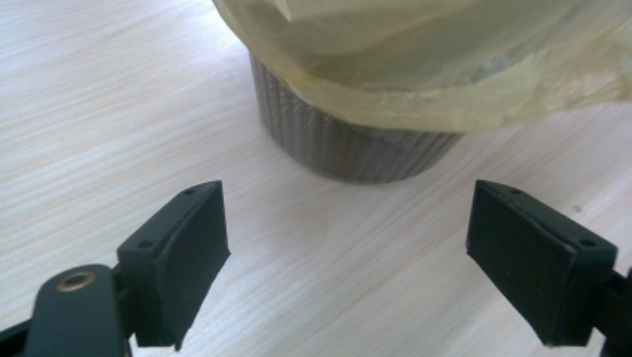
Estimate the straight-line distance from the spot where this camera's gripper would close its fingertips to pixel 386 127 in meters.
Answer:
0.051

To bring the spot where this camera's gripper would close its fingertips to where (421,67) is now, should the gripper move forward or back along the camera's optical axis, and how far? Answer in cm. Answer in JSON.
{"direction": "forward", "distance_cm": 1.9}

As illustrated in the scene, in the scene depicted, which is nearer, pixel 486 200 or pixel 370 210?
pixel 486 200

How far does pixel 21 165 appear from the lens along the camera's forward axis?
219 millimetres

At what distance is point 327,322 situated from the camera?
0.637 ft

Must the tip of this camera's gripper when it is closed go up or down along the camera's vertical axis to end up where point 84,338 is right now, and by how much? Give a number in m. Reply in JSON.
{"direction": "down", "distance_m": 0.017}

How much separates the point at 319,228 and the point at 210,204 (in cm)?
13.9

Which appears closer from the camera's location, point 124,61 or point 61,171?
point 61,171

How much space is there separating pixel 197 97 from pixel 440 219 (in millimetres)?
211

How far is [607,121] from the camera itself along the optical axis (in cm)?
29.7

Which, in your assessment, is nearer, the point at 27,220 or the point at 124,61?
the point at 27,220

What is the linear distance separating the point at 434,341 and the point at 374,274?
52mm

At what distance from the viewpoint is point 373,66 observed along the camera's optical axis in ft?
0.442

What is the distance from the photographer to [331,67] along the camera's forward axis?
14.0 cm

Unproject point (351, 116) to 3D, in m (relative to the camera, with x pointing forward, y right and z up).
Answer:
(0.147, 0.016, 0.028)

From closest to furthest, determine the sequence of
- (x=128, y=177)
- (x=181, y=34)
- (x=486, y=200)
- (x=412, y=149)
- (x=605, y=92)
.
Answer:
(x=486, y=200) → (x=605, y=92) → (x=412, y=149) → (x=128, y=177) → (x=181, y=34)

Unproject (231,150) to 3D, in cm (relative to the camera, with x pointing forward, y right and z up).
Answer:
(24.2, -6.3, 2.1)

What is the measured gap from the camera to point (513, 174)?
0.846 ft

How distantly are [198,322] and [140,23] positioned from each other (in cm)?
26.7

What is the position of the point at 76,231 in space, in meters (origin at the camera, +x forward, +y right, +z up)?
(0.203, -0.152, -0.034)

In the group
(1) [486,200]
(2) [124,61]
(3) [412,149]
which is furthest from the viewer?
(2) [124,61]

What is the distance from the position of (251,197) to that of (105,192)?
0.321 feet

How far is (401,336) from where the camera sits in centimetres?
19.5

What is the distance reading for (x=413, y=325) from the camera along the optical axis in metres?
0.198

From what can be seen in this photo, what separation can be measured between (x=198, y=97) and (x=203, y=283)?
211 mm

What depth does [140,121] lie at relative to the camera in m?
0.246

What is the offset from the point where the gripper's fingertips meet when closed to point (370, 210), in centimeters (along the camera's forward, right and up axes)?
(11.7, 2.9, -1.5)
